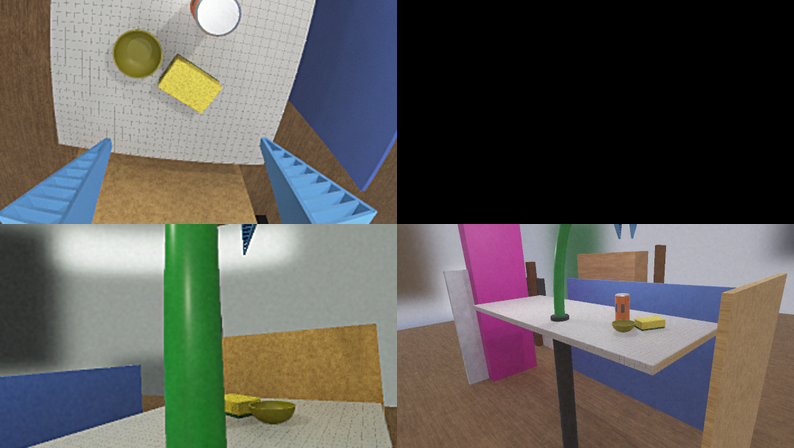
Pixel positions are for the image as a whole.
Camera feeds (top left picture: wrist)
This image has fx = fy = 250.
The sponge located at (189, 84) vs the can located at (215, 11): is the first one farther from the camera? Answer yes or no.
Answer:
Yes
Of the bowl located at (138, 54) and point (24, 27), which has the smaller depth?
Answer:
bowl located at (138, 54)
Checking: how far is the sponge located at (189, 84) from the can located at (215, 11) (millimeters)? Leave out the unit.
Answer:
171
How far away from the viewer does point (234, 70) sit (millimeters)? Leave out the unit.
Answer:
492
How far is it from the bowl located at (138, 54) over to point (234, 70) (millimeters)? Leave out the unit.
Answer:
194
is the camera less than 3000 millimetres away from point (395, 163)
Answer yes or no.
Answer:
Yes
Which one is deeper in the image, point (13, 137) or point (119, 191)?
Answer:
point (13, 137)
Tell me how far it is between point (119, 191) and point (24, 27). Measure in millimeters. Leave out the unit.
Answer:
1111
